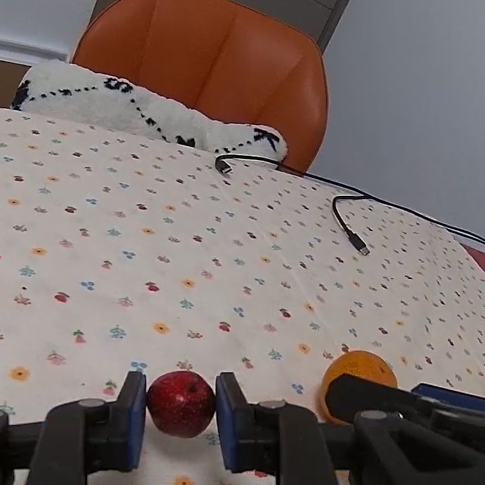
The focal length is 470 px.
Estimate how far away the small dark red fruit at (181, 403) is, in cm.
15.4
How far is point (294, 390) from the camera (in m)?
0.238
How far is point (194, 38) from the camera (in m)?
0.810
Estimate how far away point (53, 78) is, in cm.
71.3
